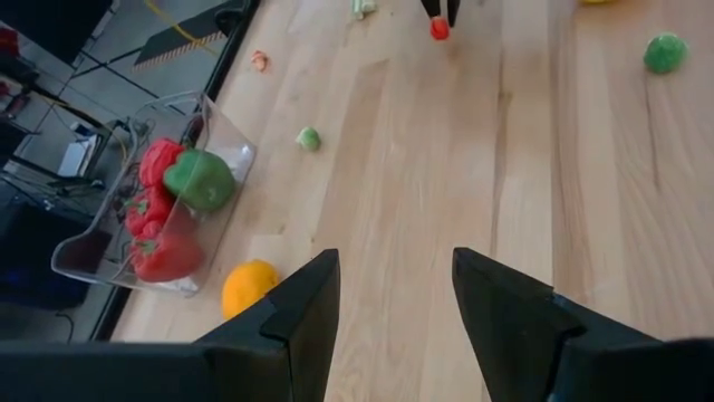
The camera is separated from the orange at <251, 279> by 358 mm.
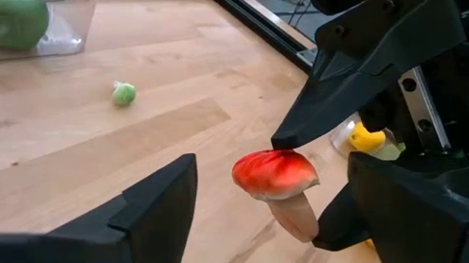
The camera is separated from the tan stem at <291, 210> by 94 mm.
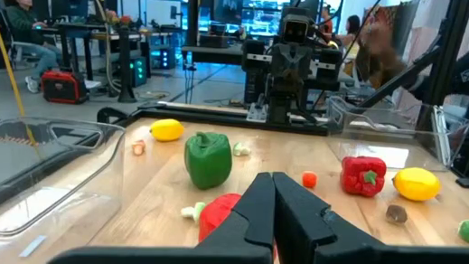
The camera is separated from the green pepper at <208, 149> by 439 mm.
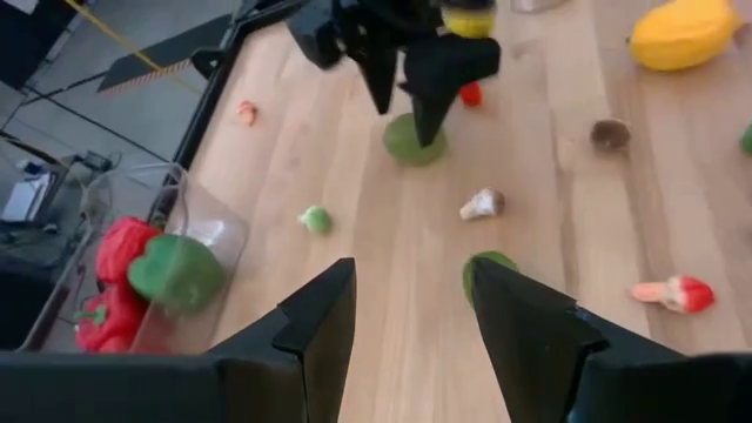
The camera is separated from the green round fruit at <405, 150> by 371 mm.
